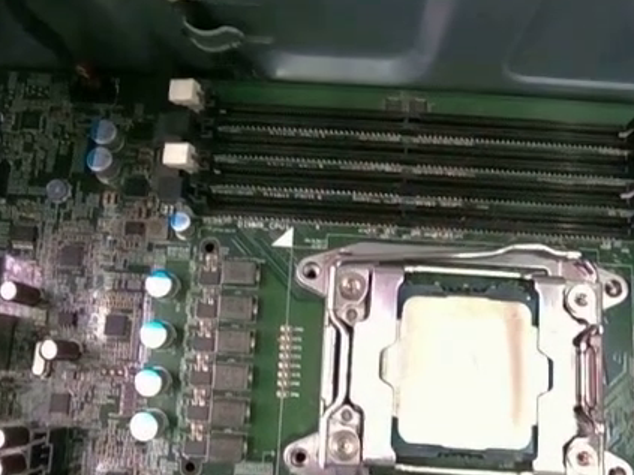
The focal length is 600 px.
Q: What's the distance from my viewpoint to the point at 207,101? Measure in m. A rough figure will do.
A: About 0.18m.
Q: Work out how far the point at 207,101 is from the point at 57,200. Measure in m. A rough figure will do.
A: ~0.06m
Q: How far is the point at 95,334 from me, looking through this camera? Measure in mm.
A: It's roughly 180mm from the lens.
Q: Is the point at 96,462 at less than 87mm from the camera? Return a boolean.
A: False
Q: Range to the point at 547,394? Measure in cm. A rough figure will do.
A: Maybe 17cm.
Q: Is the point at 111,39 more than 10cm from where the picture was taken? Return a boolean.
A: True
